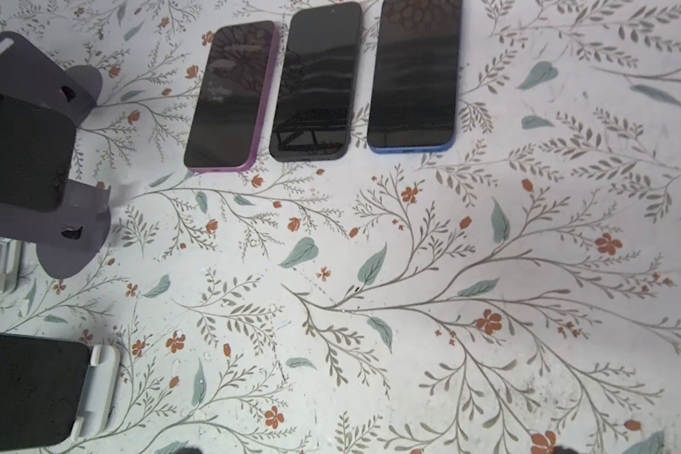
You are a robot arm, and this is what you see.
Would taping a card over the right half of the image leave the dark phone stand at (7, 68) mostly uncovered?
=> yes
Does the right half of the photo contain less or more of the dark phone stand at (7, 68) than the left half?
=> less
